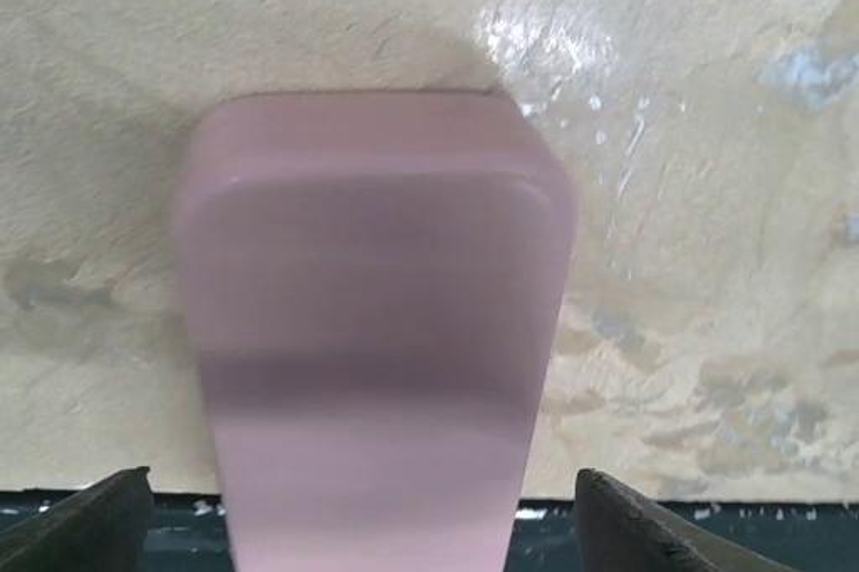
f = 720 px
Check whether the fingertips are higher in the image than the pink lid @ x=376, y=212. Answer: no
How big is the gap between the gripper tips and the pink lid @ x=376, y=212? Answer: 2.3 inches
